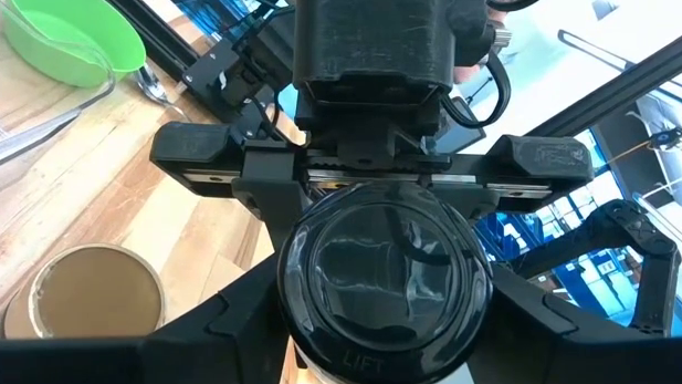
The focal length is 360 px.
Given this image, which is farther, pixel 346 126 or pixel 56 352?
pixel 346 126

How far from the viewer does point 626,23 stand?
3.358 metres

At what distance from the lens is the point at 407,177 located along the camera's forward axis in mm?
161

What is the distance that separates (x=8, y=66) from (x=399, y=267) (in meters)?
0.404

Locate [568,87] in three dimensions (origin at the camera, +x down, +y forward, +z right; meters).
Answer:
(-1.058, 3.627, 2.318)

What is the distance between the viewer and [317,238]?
7.9 centimetres

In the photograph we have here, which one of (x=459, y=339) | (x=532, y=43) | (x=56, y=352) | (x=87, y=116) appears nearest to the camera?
(x=56, y=352)

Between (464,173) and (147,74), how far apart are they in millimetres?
420

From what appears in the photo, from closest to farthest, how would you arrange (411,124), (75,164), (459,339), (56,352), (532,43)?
(56,352) < (459,339) < (411,124) < (75,164) < (532,43)

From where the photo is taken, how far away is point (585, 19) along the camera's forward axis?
3.526 metres

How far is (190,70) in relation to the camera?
1.611ft

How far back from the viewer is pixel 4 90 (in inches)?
11.72

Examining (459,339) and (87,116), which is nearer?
(459,339)

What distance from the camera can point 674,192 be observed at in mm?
3755

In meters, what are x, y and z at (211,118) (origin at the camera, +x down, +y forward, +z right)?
(-0.104, 0.509, -0.184)

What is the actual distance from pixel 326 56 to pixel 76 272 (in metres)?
0.151

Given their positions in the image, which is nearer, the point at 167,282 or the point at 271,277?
the point at 271,277

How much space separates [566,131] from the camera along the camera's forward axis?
0.526 meters

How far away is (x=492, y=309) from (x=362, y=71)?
0.071m

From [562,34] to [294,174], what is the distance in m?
4.396

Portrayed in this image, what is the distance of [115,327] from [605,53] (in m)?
4.377

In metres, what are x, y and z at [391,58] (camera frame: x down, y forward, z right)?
(-0.038, 0.103, 0.015)

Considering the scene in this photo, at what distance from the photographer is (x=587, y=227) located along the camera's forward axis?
613 mm
